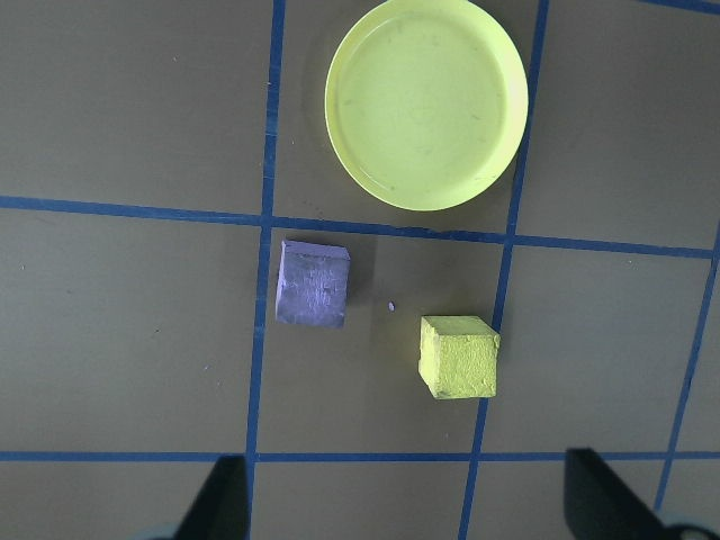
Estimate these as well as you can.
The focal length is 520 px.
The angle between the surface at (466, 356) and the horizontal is 1 degree.
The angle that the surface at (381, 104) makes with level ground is 1 degree.
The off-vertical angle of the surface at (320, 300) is 89 degrees.
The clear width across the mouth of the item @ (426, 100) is 17.4 cm.
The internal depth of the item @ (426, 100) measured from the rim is 1.4 cm.
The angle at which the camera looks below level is 75 degrees.
